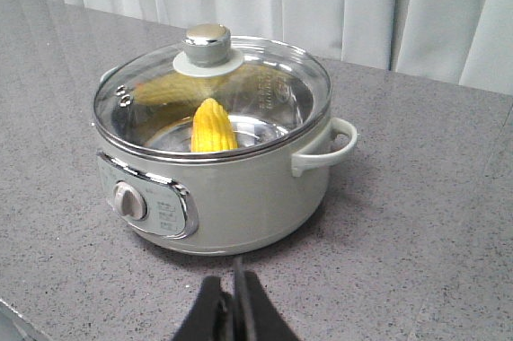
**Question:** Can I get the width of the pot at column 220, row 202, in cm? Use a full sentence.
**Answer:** The pot at column 220, row 202 is roughly 24.3 centimeters across.

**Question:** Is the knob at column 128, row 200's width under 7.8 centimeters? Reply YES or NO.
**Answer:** YES.

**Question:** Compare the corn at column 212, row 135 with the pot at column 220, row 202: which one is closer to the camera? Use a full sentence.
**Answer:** Between the pot at column 220, row 202 and the corn at column 212, row 135, the nearer to the camera turns out to be the pot.

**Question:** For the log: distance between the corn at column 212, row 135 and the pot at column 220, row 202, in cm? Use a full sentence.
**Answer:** The 3D distance between the corn at column 212, row 135 and the pot at column 220, row 202 comes to 10.2 centimeters.

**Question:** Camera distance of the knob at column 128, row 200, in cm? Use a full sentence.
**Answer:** From the viewpoint of this photo, the knob at column 128, row 200 is 40.4 centimeters away.

